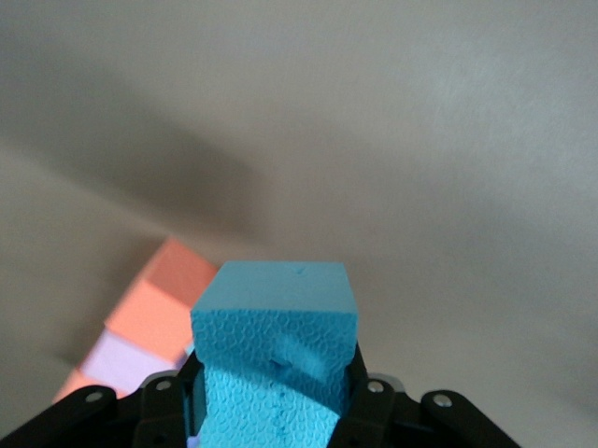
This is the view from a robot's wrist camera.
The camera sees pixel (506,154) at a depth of 27 cm.
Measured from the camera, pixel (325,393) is 13 cm away.
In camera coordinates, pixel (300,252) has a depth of 32 cm.
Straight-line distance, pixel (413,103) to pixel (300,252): 15 cm.
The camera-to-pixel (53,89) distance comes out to 25 cm.
